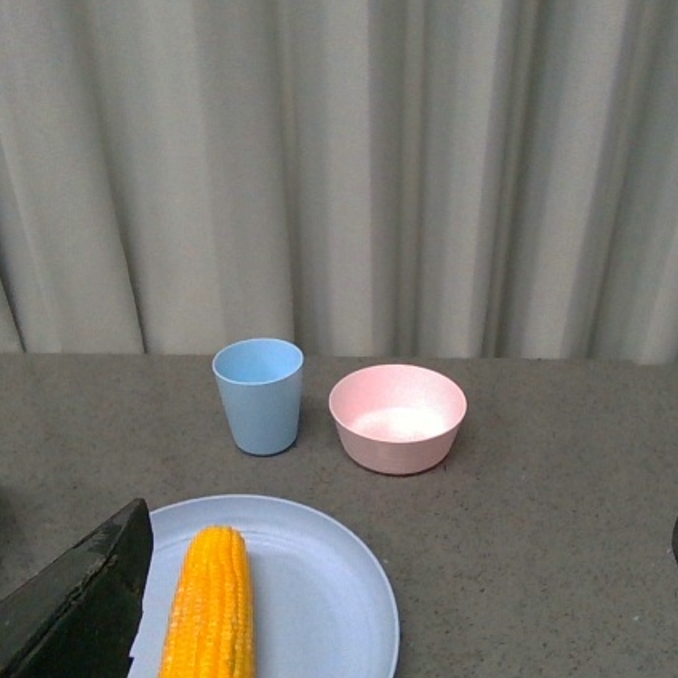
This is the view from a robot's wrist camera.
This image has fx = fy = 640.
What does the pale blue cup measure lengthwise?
About 10.5 cm.
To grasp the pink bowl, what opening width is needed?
About 11.3 cm.
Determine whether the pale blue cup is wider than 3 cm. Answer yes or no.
Yes.
